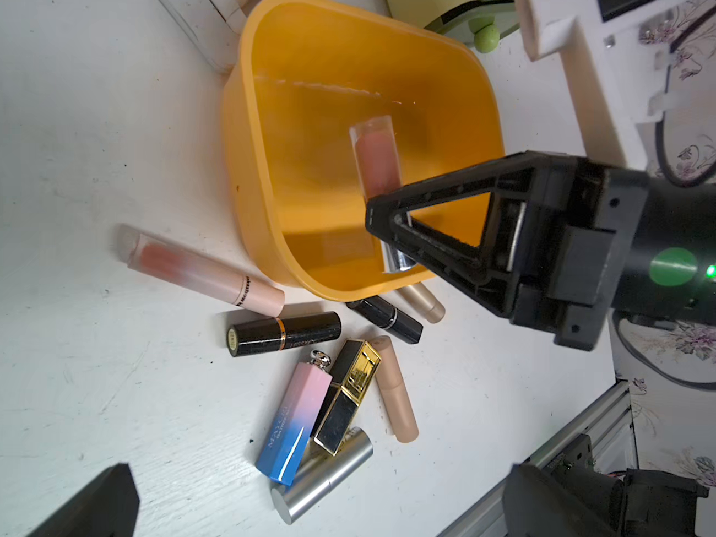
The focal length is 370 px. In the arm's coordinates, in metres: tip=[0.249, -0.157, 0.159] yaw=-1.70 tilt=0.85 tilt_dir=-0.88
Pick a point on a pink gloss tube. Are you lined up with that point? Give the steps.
Pink gloss tube: pixel (159, 259)
Spot straight below the gripper: (174, 394)
Gap right in the picture ≈ -0.014 m
Gap up in the picture ≈ 0.071 m
Picture right, in the arm's axes = (cos(yaw), sin(yaw)) = (cos(-1.70), sin(-1.70)) = (-0.129, -0.992)
Picture up, in the arm's axes = (-sin(yaw), cos(yaw)) = (0.992, -0.129)
Move = gap right · picture right + gap up · picture up = -0.014 · (-0.129, -0.992) + 0.071 · (0.992, -0.129) = (0.072, 0.005) m
Goal = tip + move = (0.249, -0.157) + (0.072, 0.005) = (0.321, -0.152) m
Distance to move = √(0.072² + 0.005²) = 0.072 m
Lined up (within 0.02 m)? 0.072 ≥ 0.02, so no
